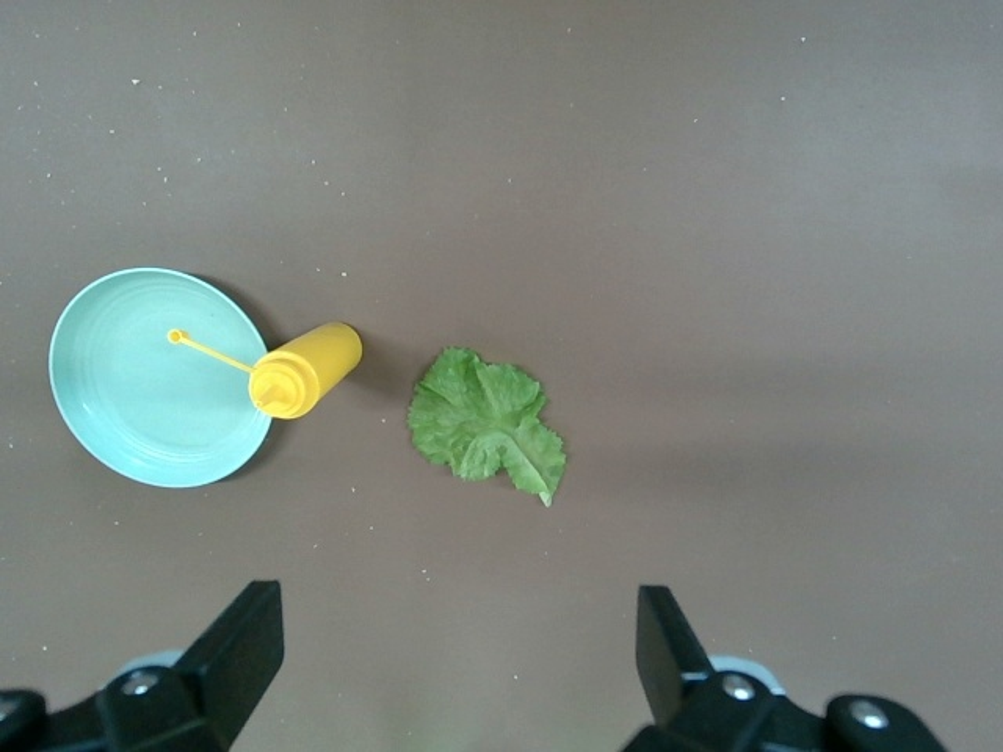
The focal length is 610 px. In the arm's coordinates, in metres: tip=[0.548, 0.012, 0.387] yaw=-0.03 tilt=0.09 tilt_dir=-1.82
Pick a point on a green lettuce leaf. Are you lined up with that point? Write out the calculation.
Green lettuce leaf: at (475, 423)
Going straight down, the gripper lands at: (497, 358)
Offset right in the picture ~ -0.020 m
Offset up in the picture ~ -0.059 m
Picture right, in the arm's axes = (cos(yaw), sin(yaw)) = (cos(-0.03), sin(-0.03)) = (1.000, -0.030)
Picture up, in the arm's axes = (-sin(yaw), cos(yaw)) = (0.030, 1.000)
Move = offset right * picture right + offset up * picture up = -0.020 * (1.000, -0.030) + (-0.059) * (0.030, 1.000) = (-0.022, -0.058) m
Goal = tip + move = (0.548, 0.012) + (-0.022, -0.058) = (0.526, -0.046) m
Length of the move = sqrt((-0.022)**2 + (-0.058)**2) = 0.062 m
Lined up (within 0.02 m)? 0.062 >= 0.02, so no
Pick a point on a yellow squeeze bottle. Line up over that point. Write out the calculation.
Yellow squeeze bottle: at (290, 376)
Going straight down, the gripper lands at: (497, 358)
Offset right in the picture ~ -0.132 m
Offset up in the picture ~ 0.014 m (as if seen from straight overhead; perspective puts the point's pixel below the landing spot)
Picture right, in the arm's axes = (cos(yaw), sin(yaw)) = (cos(-0.03), sin(-0.03)) = (1.000, -0.030)
Picture up, in the arm's axes = (-sin(yaw), cos(yaw)) = (0.030, 1.000)
Move = offset right * picture right + offset up * picture up = -0.132 * (1.000, -0.030) + 0.014 * (0.030, 1.000) = (-0.132, 0.018) m
Goal = tip + move = (0.548, 0.012) + (-0.132, 0.018) = (0.416, 0.030) m
Length of the move = sqrt((-0.132)**2 + 0.018**2) = 0.133 m
Lined up before moving (within 0.02 m)? 0.133 >= 0.02, so no
